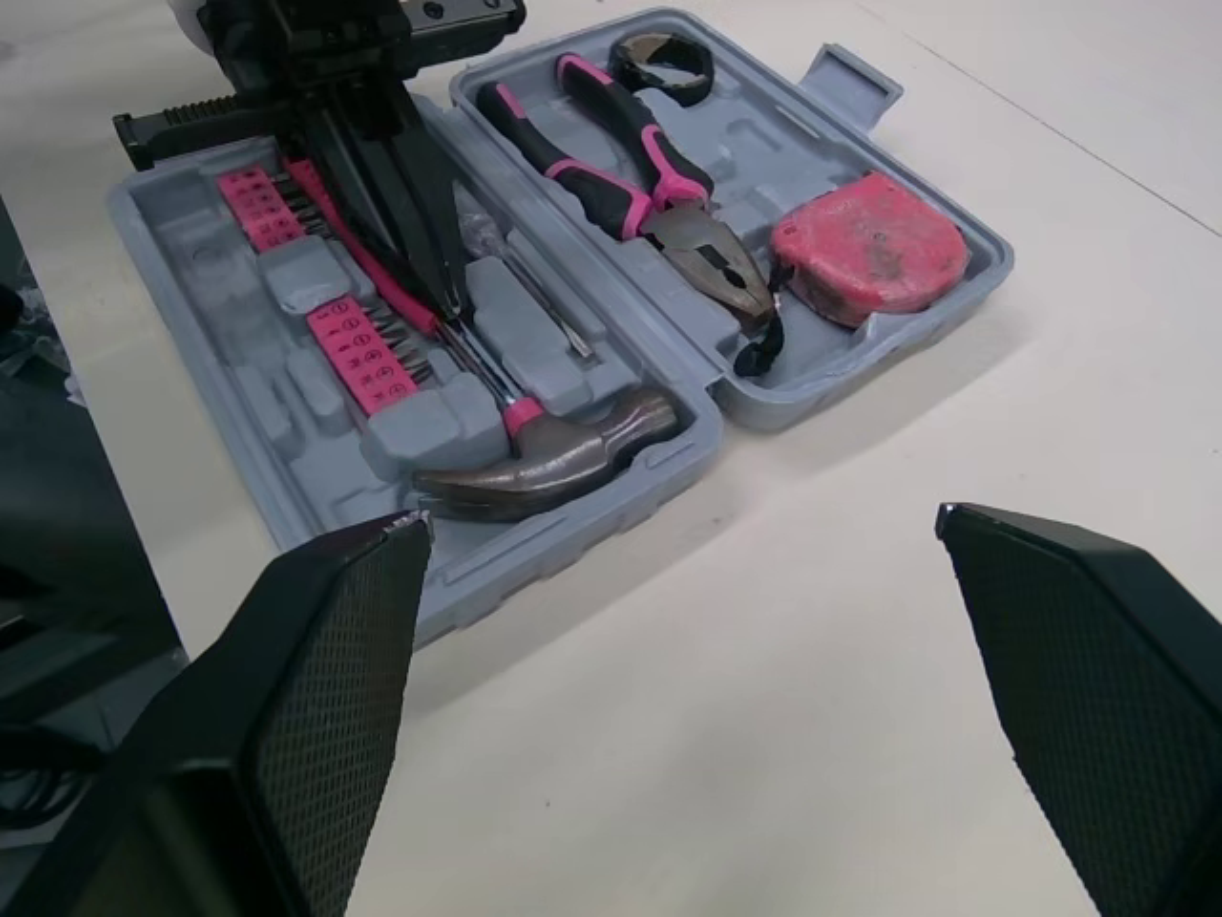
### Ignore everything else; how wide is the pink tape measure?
60mm

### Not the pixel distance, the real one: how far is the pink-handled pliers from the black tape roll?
97mm

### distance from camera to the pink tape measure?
255mm

